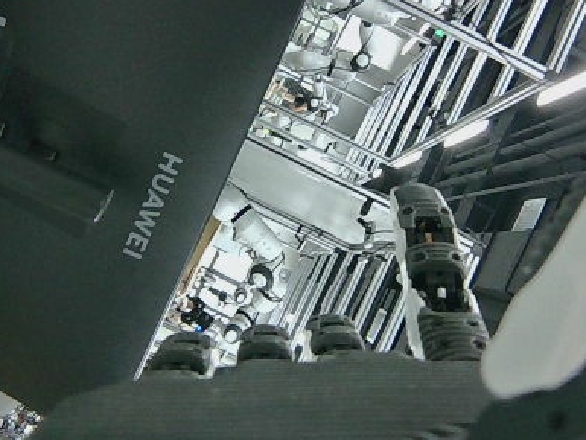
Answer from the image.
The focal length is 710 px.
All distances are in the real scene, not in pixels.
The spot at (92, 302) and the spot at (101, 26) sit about 0.26 m from each other.
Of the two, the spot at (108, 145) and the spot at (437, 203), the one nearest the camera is the spot at (437, 203).
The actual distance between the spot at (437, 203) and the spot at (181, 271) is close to 0.46 m.
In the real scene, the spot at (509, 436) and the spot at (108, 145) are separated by 0.59 m, point to point.
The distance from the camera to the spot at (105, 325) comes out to 0.68 m.
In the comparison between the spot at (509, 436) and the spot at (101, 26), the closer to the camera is the spot at (509, 436).
